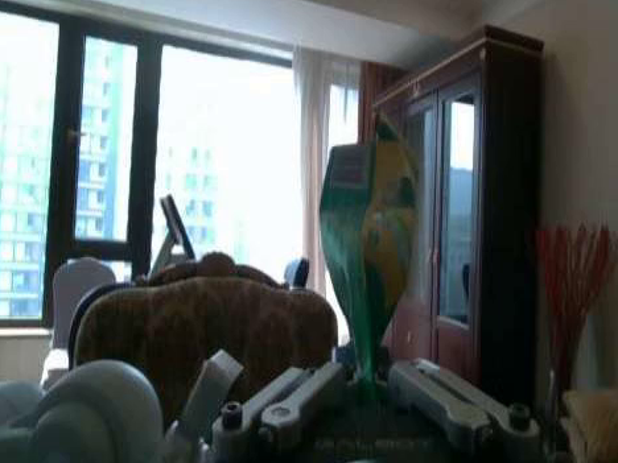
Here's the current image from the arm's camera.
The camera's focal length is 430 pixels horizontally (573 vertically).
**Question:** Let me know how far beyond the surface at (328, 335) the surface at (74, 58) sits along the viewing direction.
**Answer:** 1.68 m

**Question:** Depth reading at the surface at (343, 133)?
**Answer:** 3.79 m

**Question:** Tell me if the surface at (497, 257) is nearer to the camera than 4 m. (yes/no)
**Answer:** yes

